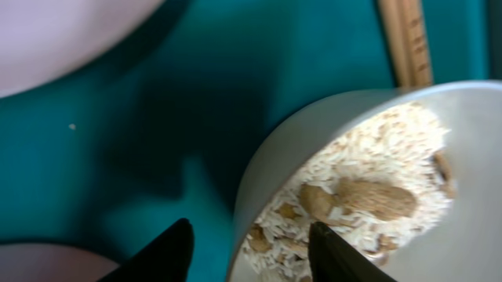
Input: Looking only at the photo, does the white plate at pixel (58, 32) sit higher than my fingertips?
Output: yes
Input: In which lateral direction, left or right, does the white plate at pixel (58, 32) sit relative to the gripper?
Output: left
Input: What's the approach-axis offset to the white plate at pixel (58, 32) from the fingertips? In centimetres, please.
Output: ~0.9 cm
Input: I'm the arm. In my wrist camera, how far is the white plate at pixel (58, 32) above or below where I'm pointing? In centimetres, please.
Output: up 6.8 cm
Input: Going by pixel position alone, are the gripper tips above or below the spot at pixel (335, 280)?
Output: above
